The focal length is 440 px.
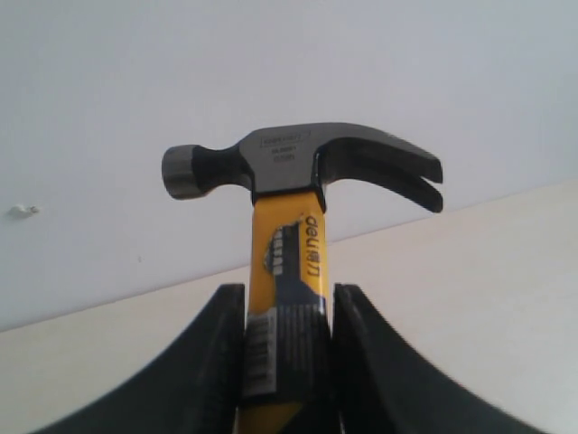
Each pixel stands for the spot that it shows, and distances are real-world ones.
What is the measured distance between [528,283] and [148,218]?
466 millimetres

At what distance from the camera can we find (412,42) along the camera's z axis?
18.44 inches

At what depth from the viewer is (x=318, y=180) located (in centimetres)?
12.4

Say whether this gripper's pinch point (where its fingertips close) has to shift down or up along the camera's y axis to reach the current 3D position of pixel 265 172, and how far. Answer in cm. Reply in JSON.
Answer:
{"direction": "up", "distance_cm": 3.9}

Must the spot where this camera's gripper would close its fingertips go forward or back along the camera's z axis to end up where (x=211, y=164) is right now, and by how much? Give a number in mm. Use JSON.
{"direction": "forward", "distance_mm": 25}

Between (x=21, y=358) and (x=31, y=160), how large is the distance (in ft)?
0.586

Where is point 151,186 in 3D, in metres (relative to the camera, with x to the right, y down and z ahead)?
(-0.126, -0.010, 0.412)

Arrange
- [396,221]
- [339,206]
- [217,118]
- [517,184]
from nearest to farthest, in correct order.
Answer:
[217,118] < [339,206] < [396,221] < [517,184]

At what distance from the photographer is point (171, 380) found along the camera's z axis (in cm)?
7.2

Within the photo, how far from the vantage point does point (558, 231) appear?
680 mm

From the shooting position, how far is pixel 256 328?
3.63 inches

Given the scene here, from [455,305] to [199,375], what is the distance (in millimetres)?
499

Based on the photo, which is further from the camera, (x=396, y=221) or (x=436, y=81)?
(x=396, y=221)

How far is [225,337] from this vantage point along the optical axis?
3.43 inches

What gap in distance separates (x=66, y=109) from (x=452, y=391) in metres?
0.346

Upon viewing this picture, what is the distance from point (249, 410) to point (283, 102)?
1.218 ft

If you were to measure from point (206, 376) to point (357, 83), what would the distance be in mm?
425

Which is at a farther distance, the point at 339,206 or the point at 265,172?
the point at 339,206

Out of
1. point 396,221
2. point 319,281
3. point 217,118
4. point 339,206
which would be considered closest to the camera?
point 319,281

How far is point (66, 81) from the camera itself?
12.99 inches

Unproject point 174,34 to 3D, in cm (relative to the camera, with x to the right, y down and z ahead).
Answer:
(-8.8, -12.6, 34.8)

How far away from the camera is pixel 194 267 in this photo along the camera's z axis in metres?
0.493

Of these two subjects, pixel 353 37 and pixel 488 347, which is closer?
pixel 353 37

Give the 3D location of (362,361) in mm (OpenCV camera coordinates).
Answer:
(14, 30, 82)

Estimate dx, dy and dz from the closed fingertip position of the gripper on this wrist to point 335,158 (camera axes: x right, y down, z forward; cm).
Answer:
(1.4, -4.4, 2.3)

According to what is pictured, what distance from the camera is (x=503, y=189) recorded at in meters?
0.730

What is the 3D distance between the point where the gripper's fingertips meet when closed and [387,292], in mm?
427
